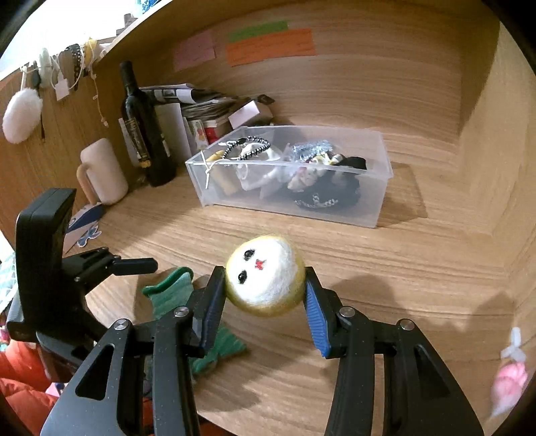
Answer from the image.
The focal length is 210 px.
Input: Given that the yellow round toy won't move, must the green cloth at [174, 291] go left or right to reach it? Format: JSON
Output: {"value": "right"}
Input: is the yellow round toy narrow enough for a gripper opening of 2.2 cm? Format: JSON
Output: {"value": false}
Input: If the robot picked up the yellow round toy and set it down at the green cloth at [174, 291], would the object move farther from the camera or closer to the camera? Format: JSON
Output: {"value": "farther"}
